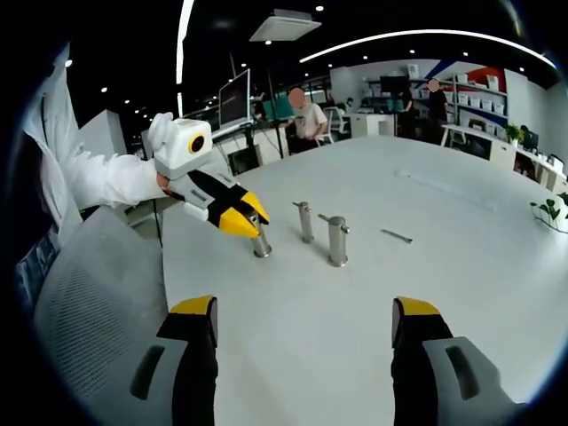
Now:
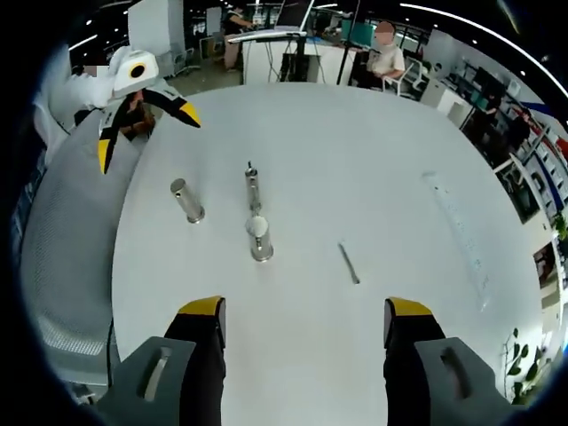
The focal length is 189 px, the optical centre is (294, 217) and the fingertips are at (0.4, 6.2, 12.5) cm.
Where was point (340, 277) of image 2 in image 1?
[397, 245]
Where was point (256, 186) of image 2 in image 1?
[309, 213]
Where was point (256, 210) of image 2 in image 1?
[311, 239]
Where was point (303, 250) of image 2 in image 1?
[363, 244]
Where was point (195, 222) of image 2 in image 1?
[264, 256]
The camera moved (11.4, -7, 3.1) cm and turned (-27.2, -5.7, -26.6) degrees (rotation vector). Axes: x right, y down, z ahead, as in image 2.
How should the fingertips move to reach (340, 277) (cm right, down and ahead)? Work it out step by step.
Match in image 1: (397, 245)
Lens distortion: too large to triangulate
Estimated depth ≈ 20.3 cm
Right of the camera ≈ 5.2 cm
Down from the camera ≈ 6.8 cm
From the fingertips = (right, down, depth) − fingertips = (5.2, 6.8, 20.3) − (0.4, 6.2, 12.5) = (4.8, 0.6, 7.8) cm
Would closing now pinch that exact spot? no
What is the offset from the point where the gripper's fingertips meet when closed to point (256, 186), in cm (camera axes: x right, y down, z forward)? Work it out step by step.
Match in image 1: (309, 213)
Lens distortion: small
With the camera's turn undone = (309, 213) rotated by (27.2, 5.7, 26.6) degrees = (354, 131)
Parallax in x = 354 − 256 = 98 px
Pixels from centre = 354 − 294 = 60 px
Depth = (focal length × move right − pixels from centre × move ahead) / parallax = (189 × 11.4 − 60 × 3.1) / 98 = (2154.6 − 186) / 98 = 1968.6 / 98 = 20.1 cm
Right of the camera ≈ -4.2 cm
Down from the camera ≈ -3.3 cm
From the fingertips = (right, down, depth) − fingertips = (-4.2, -3.3, 20.1) − (0.4, 6.2, 12.5) = (-4.6, -9.5, 7.6) cm
Would closing now pinch that exact spot? no
